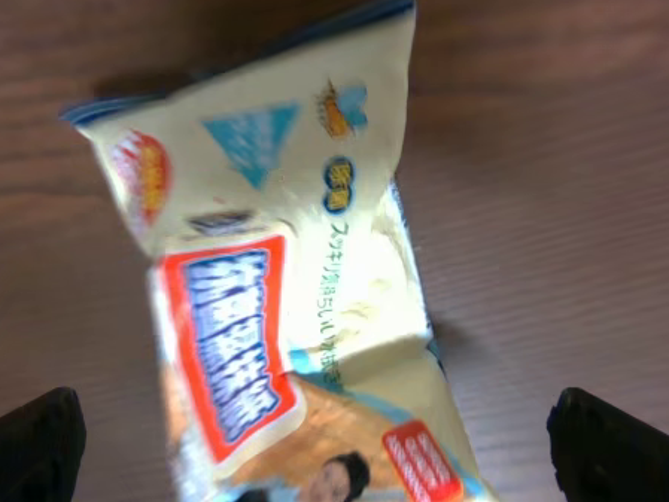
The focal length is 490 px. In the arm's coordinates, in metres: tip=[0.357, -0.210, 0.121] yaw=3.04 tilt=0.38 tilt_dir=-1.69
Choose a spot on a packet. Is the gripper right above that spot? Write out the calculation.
Packet: at (251, 161)
Spot straight below the gripper: (307, 322)
Error right in the image ~ -0.020 m
Error up in the image ~ 0.057 m
Image right, in the arm's axes = (cos(yaw), sin(yaw)) = (cos(3.04), sin(3.04)) = (-0.995, 0.101)
Image up, in the arm's axes = (-sin(yaw), cos(yaw)) = (-0.101, -0.995)
Move = error right * image right + error up * image up = -0.020 * (-0.995, 0.101) + 0.057 * (-0.101, -0.995) = (0.014, -0.059) m
New position = tip + move = (0.357, -0.210) + (0.014, -0.059) = (0.371, -0.269) m
Distance to move = sqrt(0.014**2 + (-0.059)**2) = 0.061 m
Lined up (within 0.02 m)? 0.061 >= 0.02, so no
